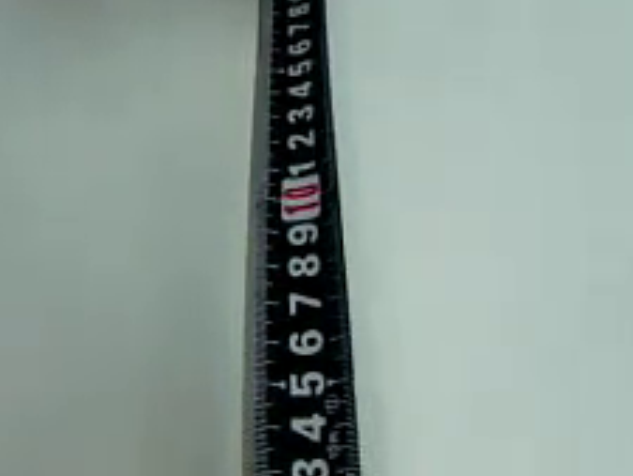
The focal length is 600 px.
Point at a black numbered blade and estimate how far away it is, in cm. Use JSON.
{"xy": [305, 418], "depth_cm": 12.5}
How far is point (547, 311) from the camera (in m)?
0.16
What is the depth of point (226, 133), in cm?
17.7
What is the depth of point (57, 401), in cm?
14.0
